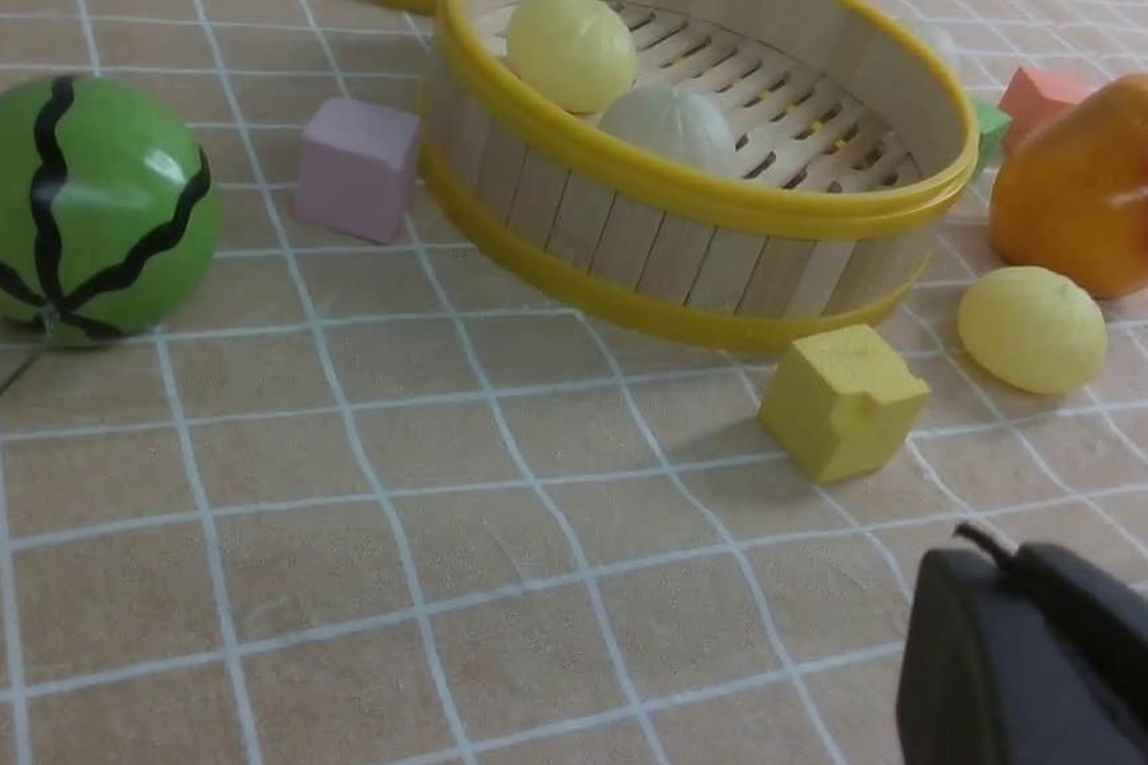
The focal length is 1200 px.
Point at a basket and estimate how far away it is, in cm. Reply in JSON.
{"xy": [708, 193], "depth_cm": 39.2}
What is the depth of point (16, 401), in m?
0.339
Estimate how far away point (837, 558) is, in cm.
36.9
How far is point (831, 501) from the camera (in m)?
0.388
